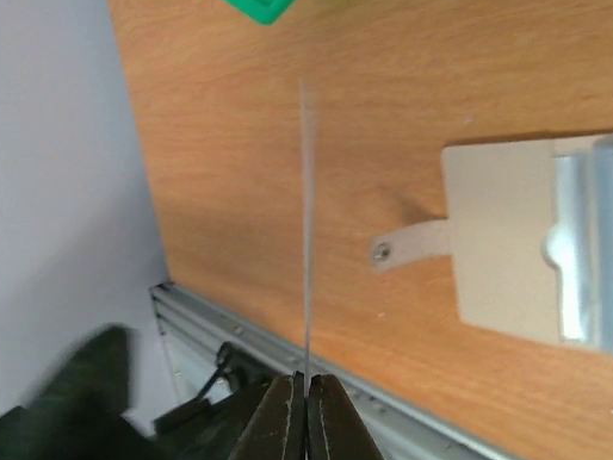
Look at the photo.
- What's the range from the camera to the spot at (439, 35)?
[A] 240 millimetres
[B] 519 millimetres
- [A] 240 millimetres
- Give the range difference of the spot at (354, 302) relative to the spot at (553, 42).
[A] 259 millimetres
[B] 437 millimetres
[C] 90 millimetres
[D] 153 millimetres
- [D] 153 millimetres
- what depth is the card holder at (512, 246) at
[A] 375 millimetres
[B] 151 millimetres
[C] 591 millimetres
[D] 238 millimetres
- [D] 238 millimetres
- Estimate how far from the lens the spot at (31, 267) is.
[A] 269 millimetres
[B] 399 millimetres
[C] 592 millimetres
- [C] 592 millimetres
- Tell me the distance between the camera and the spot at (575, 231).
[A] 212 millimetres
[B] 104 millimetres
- [A] 212 millimetres
